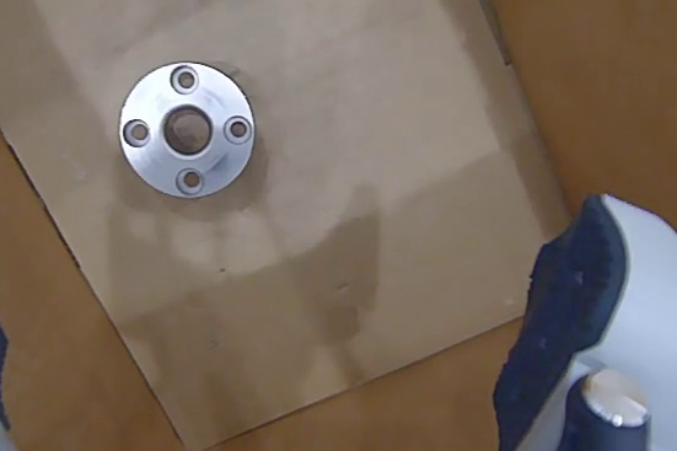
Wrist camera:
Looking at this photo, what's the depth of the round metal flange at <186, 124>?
9.8 in
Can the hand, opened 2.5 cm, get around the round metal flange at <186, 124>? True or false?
false
